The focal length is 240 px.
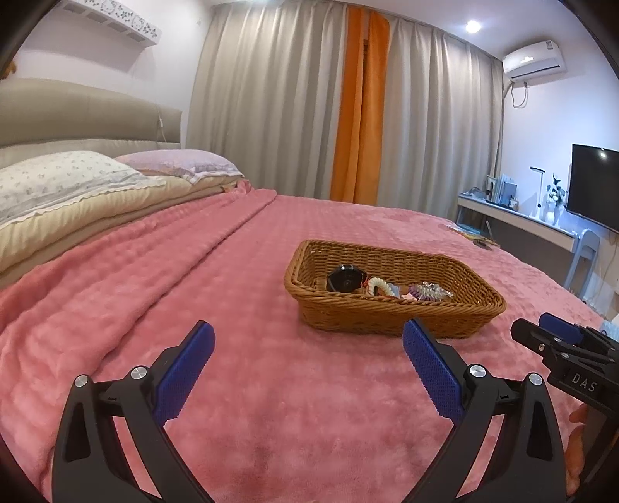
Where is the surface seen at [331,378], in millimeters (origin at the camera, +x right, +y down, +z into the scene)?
(20, 114, 200)

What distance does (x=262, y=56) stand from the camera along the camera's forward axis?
1.566 metres

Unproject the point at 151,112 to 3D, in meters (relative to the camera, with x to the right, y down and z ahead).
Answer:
(-0.983, -0.890, 1.032)

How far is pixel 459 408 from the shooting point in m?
0.054

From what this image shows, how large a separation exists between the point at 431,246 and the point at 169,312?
710 mm

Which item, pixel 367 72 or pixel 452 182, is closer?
pixel 367 72

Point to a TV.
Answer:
(594, 186)

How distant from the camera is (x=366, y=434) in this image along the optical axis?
143 millimetres

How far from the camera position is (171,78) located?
1.283 metres

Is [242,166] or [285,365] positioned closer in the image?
[285,365]

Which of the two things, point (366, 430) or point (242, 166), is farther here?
point (242, 166)

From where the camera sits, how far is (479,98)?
1606mm

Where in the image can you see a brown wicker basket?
(402, 317)

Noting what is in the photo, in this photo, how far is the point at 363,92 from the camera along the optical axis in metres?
1.729

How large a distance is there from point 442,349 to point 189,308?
28.1 cm

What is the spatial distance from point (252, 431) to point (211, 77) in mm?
2533

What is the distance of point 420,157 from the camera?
6.188 feet

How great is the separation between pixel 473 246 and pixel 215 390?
3.169 ft

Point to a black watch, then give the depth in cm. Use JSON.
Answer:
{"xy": [344, 278], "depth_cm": 31.2}

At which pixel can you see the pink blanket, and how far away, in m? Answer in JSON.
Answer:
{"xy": [194, 279], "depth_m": 0.342}

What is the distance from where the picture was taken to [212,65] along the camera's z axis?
160.2 centimetres

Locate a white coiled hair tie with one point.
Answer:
(381, 287)
